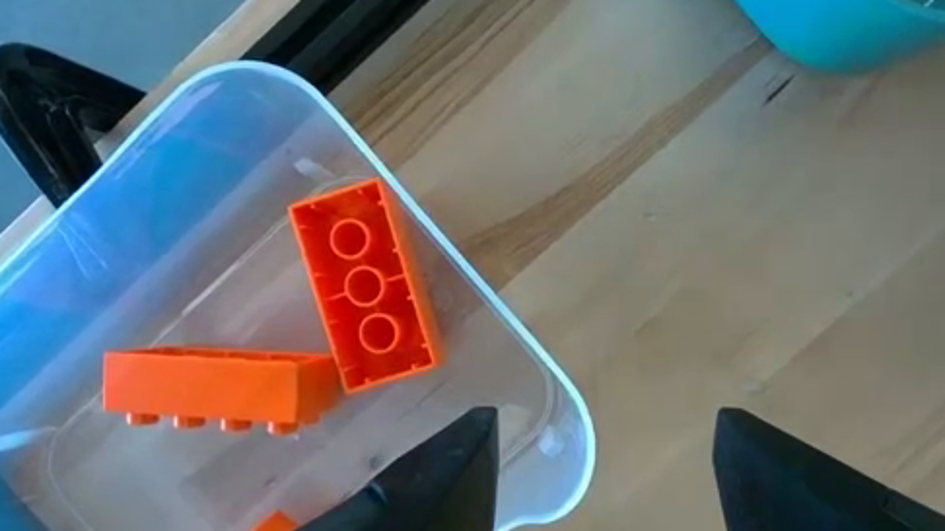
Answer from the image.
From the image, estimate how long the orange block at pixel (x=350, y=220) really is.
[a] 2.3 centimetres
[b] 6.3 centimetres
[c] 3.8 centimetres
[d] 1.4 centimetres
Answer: b
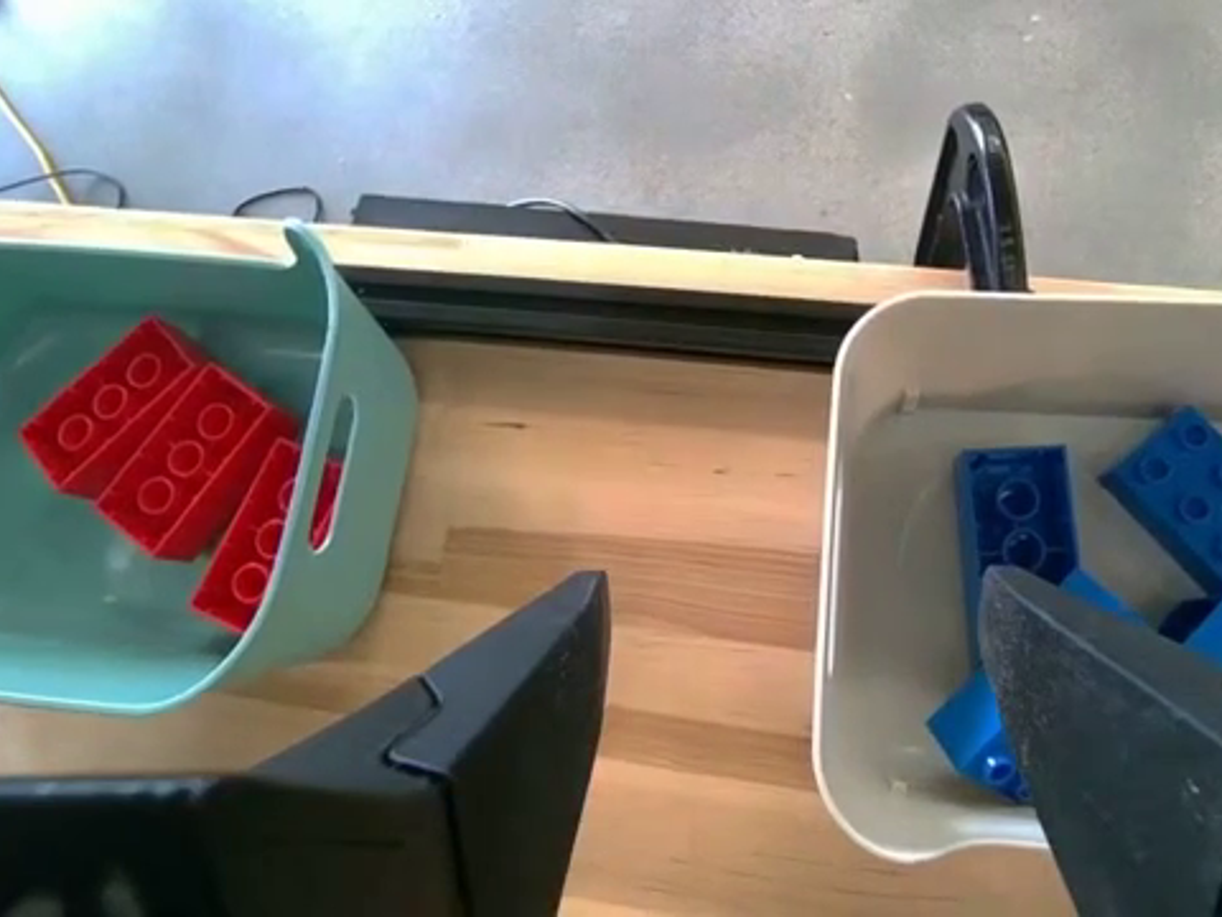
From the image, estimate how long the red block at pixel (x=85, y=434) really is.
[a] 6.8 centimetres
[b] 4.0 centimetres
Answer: a
